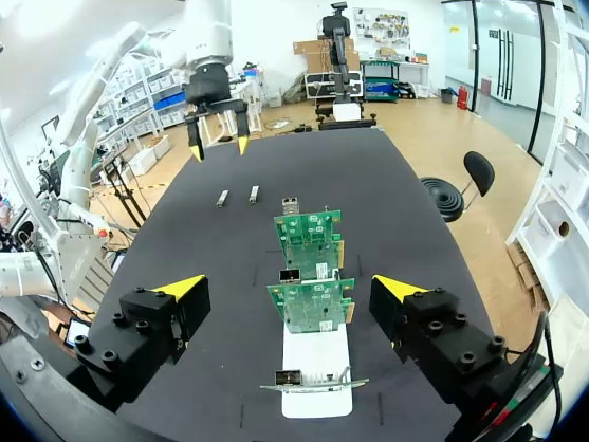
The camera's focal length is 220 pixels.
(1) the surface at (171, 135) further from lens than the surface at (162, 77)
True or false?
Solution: true
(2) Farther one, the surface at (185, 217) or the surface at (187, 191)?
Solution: the surface at (187, 191)
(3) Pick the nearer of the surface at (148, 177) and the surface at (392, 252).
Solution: the surface at (392, 252)
